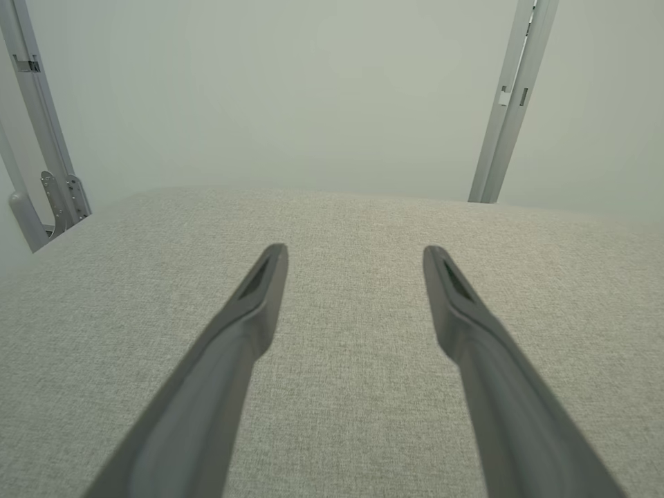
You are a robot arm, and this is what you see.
Distance to the point at (491, 169) exceeds distance to the point at (449, 344) by how much, in centimetres? Digits only. Answer: 67.3
Depth to the point at (237, 172), please. (Unit: centimetres) Digits only. Answer: 80.6
Depth-wise, the point at (122, 145) or the point at (602, 304): which comes first? Answer: point at (602, 304)
